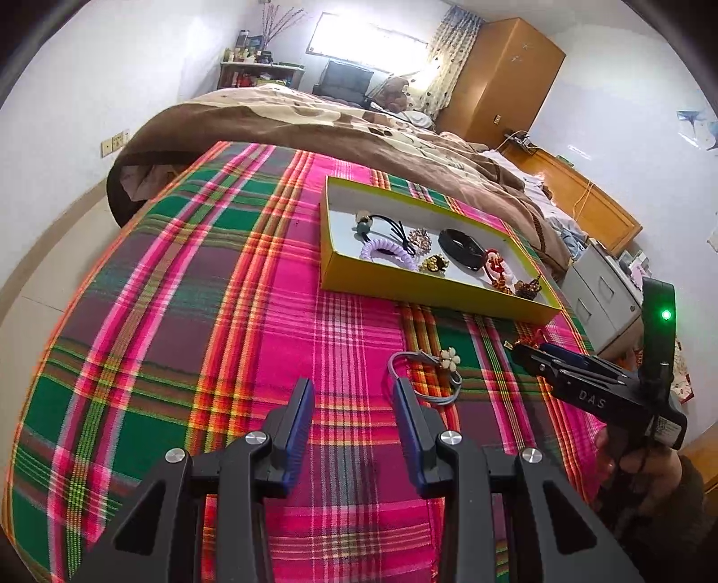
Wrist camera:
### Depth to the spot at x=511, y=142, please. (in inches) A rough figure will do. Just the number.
67

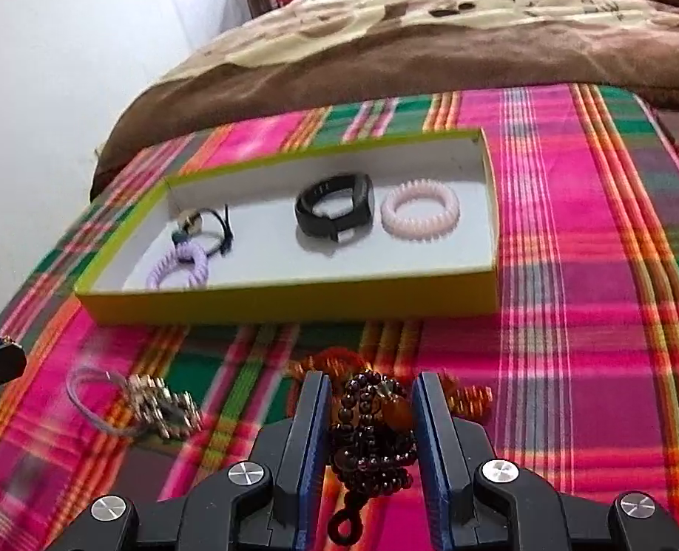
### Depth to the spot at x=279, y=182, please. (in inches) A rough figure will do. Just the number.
14

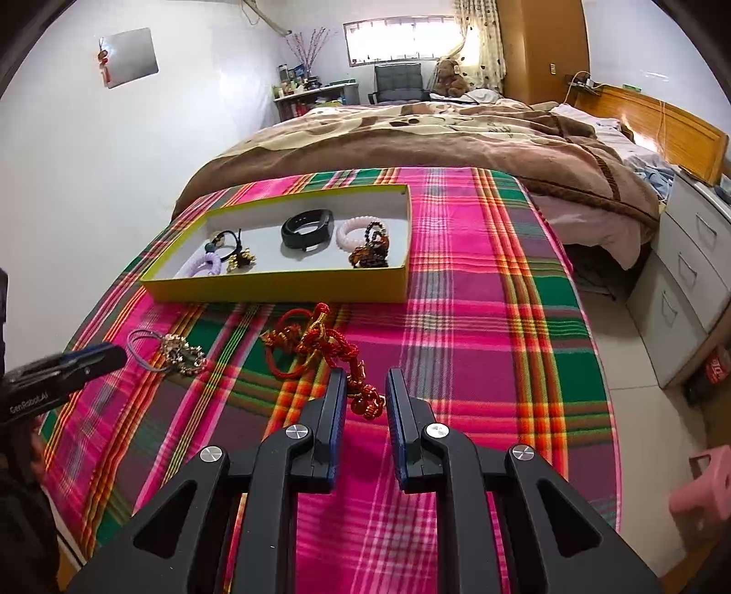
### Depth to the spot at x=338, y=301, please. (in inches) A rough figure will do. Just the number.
8

